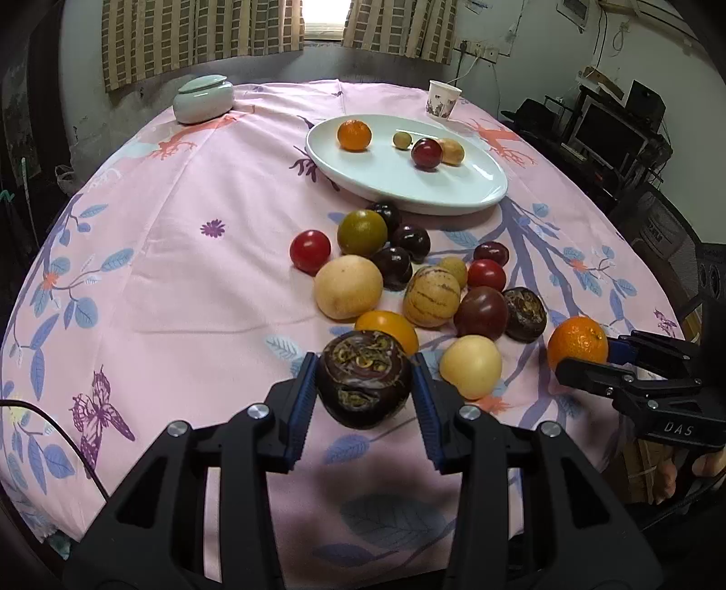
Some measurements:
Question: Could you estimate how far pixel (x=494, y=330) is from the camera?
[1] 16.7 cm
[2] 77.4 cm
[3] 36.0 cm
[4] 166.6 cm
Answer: 1

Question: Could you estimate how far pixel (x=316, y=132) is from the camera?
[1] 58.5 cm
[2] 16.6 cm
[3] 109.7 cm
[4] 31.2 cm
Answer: 4

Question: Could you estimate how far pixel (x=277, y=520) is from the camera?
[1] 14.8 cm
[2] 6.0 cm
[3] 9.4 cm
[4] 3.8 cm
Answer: 3

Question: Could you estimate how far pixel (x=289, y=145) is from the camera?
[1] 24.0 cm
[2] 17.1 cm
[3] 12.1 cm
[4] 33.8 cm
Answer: 4

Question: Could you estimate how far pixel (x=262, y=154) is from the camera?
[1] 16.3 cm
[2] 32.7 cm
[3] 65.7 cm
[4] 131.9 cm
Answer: 2

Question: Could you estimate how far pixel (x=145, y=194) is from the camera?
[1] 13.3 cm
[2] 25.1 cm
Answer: 2

